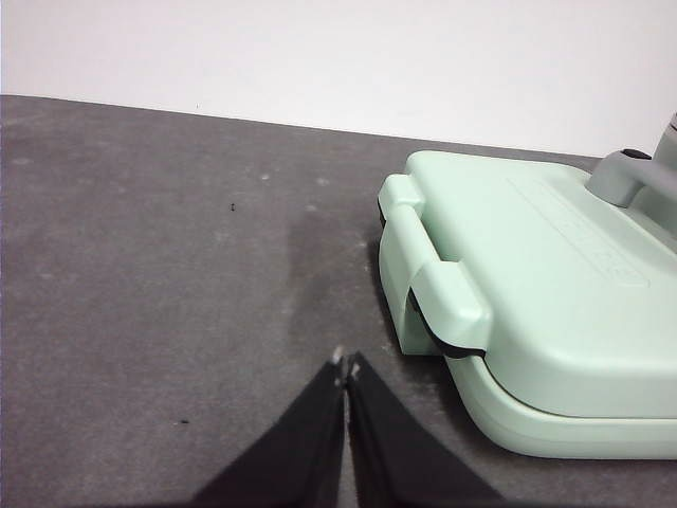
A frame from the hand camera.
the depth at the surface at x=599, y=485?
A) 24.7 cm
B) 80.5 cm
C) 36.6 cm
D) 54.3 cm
A
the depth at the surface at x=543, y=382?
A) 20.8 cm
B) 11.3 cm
A
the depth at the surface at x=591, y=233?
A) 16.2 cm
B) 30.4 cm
B
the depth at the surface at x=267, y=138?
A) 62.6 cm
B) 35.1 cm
A
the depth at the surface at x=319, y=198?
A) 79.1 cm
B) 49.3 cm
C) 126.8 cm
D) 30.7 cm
B
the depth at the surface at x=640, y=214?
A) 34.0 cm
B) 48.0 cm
A
